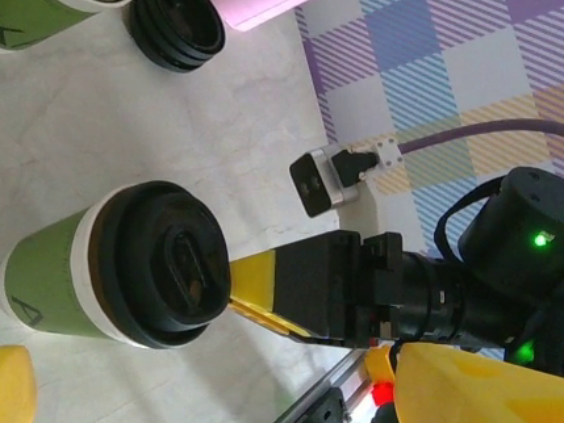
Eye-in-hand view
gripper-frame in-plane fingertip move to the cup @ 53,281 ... 0.086 meters left, 0.102 meters down
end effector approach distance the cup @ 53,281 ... 0.160 meters
